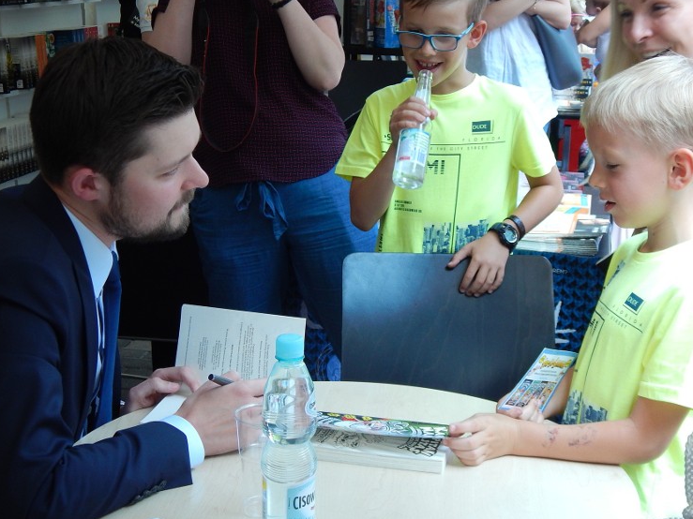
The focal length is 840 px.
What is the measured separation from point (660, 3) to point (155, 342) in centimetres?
220

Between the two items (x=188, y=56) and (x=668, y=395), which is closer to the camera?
(x=668, y=395)

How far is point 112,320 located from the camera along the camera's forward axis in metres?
1.53

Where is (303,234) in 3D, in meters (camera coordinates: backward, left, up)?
(-2.26, 0.12, 0.07)

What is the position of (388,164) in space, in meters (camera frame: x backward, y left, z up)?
(-1.93, -0.10, 0.22)

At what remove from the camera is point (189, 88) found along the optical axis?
55.2 inches

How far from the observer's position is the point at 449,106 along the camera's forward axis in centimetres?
204

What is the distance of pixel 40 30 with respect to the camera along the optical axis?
5.00 metres

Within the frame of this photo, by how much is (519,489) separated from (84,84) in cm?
89

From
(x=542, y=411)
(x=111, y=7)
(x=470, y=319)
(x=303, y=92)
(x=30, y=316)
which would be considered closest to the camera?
(x=30, y=316)

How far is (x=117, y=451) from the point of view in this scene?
3.93 ft

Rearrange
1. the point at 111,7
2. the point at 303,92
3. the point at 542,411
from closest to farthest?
the point at 542,411, the point at 303,92, the point at 111,7

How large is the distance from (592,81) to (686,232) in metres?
3.34

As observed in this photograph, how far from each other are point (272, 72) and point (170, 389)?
993mm

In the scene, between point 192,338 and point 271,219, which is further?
point 271,219

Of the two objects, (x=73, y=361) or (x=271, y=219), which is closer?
(x=73, y=361)

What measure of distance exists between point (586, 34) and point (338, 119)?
7.44 feet

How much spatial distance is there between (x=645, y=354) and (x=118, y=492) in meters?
0.83

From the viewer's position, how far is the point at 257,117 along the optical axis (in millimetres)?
2202

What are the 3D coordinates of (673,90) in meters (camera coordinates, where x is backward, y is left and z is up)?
(-1.41, -0.55, 0.28)

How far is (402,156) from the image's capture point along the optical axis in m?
1.78

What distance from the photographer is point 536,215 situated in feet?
6.59

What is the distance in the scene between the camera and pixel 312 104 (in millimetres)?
2271
